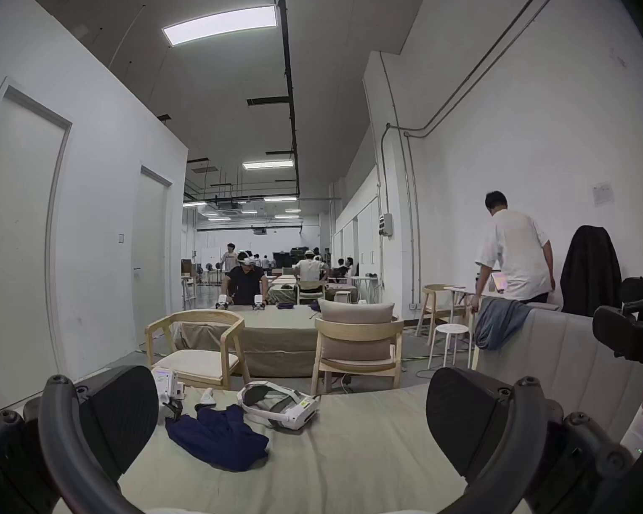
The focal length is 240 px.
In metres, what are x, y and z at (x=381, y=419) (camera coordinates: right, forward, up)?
(0.235, 0.731, -0.589)

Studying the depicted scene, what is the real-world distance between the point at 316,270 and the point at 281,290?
95.0 centimetres

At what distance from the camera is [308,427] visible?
2.262 feet

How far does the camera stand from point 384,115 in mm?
3892

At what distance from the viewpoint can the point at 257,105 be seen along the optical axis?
17.990ft

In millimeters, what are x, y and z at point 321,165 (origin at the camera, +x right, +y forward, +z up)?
(45, 8844, 3531)

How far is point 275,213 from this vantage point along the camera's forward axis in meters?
7.873

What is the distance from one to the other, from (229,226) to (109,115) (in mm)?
6387

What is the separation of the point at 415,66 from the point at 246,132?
5.356 m

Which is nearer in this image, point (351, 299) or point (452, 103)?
point (452, 103)

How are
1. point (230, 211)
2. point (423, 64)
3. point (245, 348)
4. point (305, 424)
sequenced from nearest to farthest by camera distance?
point (305, 424) → point (245, 348) → point (423, 64) → point (230, 211)

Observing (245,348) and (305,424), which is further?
(245,348)

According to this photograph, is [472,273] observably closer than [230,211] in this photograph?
Yes

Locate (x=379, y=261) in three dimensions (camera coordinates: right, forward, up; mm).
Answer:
(1168, 4759, -97)

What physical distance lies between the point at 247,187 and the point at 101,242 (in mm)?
7527

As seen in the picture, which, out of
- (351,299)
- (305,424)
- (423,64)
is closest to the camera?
(305,424)

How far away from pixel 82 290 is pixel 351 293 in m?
4.717

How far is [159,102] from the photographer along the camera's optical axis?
169.91 inches

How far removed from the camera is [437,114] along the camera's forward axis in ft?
10.217

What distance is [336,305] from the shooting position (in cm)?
131.4

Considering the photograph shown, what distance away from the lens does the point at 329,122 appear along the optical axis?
655.0 cm

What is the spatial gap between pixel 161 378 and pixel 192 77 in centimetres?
597.1

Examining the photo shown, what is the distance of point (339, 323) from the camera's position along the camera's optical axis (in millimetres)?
1295
